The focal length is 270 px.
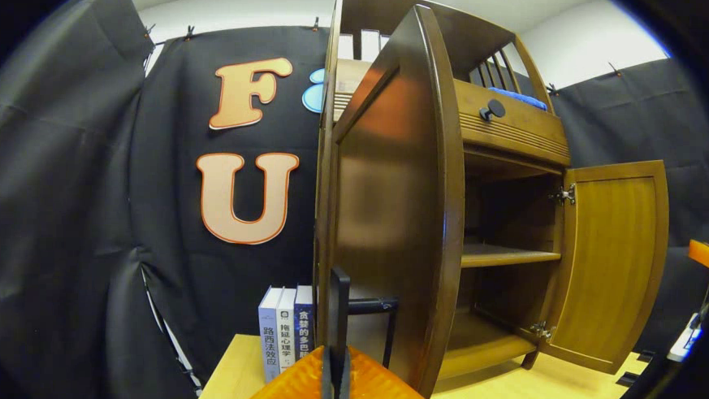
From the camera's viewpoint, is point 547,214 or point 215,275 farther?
point 215,275

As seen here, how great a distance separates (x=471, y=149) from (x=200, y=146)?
762mm

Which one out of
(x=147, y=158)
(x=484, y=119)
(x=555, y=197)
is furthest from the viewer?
(x=147, y=158)

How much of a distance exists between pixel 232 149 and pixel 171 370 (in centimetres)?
90.5

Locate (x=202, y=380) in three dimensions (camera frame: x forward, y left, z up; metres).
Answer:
(0.683, 0.624, -0.844)

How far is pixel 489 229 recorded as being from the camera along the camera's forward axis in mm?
768

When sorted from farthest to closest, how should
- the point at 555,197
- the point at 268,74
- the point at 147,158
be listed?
the point at 268,74, the point at 147,158, the point at 555,197

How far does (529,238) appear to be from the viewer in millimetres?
582

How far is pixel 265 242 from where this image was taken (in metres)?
0.756

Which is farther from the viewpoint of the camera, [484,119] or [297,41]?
[297,41]

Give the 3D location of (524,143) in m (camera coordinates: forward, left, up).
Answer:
(0.435, -0.344, 0.136)

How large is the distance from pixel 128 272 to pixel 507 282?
3.756 ft

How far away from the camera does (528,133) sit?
1.451 ft

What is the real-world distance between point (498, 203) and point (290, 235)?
0.663 m

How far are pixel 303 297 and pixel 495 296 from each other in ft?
2.031

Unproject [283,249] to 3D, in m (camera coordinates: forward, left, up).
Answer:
(0.767, 0.218, -0.175)

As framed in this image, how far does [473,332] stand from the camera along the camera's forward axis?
0.609 metres

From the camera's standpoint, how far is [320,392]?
0.073 meters

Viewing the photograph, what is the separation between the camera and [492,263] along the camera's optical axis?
1.393 feet

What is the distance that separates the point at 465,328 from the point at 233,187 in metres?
0.867

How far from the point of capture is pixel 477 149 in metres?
0.424

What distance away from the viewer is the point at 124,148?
54.7 cm
